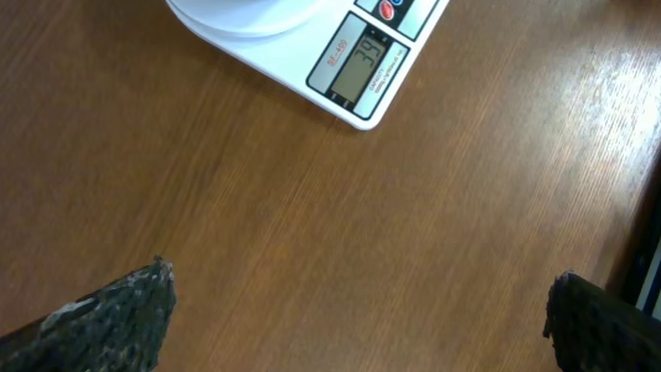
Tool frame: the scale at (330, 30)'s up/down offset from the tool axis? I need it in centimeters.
Up 1.9 cm.
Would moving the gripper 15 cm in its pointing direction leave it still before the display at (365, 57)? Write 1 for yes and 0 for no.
1
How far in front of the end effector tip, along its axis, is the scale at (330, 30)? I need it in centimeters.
24.2 cm.
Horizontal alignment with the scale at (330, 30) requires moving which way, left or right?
Left.
